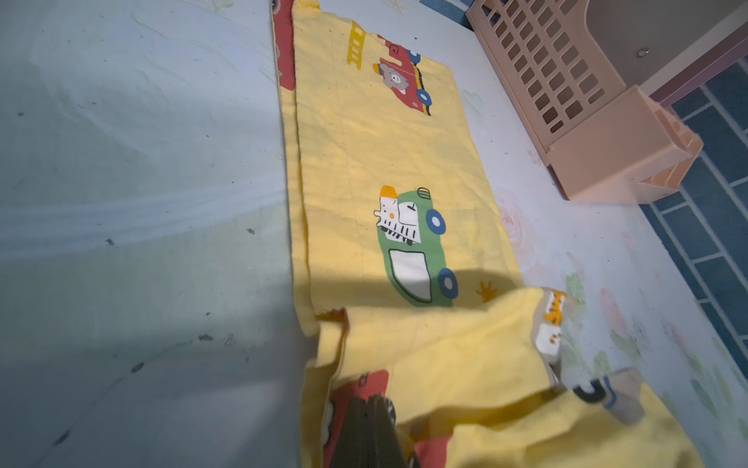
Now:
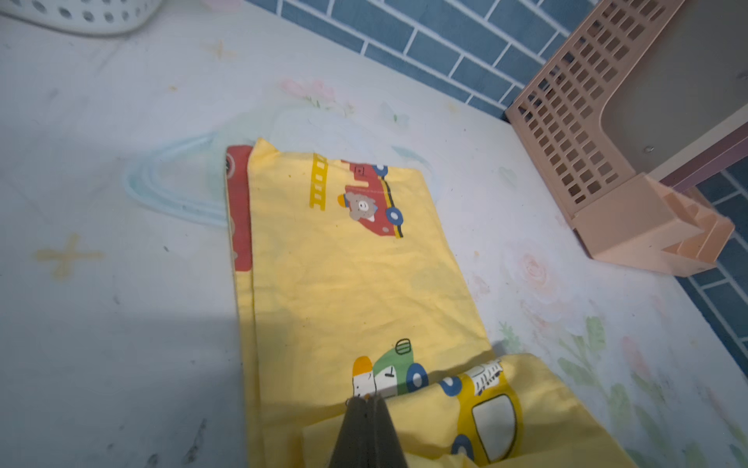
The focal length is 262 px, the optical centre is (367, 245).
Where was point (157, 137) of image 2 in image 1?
out of view
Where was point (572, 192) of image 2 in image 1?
[547, 118]
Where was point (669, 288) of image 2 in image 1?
[635, 219]
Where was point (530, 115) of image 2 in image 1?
[496, 16]
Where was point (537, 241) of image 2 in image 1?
[509, 189]
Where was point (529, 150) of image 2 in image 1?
[496, 65]
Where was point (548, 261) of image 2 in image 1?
[523, 212]
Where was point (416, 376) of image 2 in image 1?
moved
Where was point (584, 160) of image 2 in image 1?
[563, 73]
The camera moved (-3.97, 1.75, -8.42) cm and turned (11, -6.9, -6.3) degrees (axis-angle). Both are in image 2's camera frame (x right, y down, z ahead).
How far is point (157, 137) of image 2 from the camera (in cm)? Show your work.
In image 1: out of view, so can't triangulate
Depth ~ 17.6 cm
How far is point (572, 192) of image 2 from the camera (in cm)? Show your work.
In image 1: (547, 118)
Lens distortion: small, but non-square pixels can throw off triangulation
Depth ~ 38.9 cm
